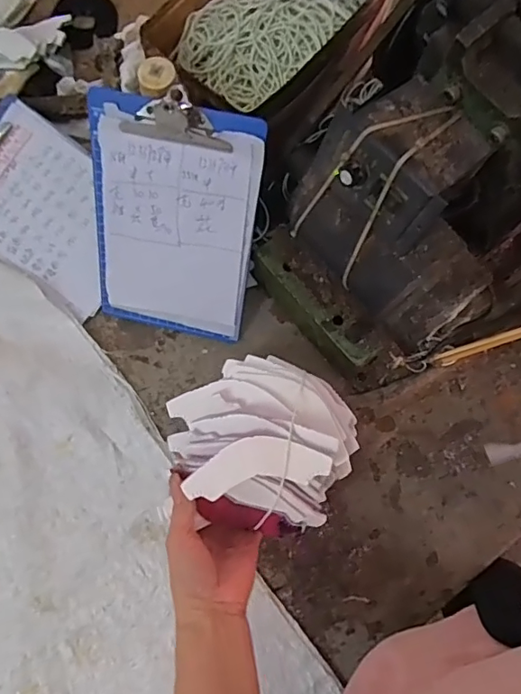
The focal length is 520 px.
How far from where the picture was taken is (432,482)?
50.8 cm

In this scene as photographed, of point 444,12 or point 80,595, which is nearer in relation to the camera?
point 444,12

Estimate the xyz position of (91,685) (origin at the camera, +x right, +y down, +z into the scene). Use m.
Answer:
(-0.153, 0.306, 0.467)

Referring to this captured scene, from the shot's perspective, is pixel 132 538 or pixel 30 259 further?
pixel 30 259

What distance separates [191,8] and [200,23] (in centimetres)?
1.9

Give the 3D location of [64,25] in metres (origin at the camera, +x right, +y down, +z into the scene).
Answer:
(-0.236, -0.386, 0.621)

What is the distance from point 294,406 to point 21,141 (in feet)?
1.355

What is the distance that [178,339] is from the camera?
0.544m

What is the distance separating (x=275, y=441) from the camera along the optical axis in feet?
1.357

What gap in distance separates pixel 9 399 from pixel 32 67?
0.386m

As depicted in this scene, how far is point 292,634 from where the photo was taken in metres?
0.473

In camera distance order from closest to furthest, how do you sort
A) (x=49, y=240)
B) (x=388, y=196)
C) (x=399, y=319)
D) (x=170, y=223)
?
(x=388, y=196)
(x=399, y=319)
(x=170, y=223)
(x=49, y=240)

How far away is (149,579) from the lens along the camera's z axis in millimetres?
487

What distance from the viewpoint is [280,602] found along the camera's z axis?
1.578 feet

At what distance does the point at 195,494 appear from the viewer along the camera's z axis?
409 mm

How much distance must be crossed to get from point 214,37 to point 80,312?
302 mm

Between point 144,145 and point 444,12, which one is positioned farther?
point 144,145

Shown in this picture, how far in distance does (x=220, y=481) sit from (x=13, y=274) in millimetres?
324

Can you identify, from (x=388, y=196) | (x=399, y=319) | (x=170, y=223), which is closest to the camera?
(x=388, y=196)

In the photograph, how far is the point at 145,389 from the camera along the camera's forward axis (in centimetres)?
53.0

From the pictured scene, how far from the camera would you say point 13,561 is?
487 mm

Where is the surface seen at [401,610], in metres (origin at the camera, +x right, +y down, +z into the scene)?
(0.131, 0.245, 0.480)

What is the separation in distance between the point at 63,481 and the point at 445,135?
0.448 metres
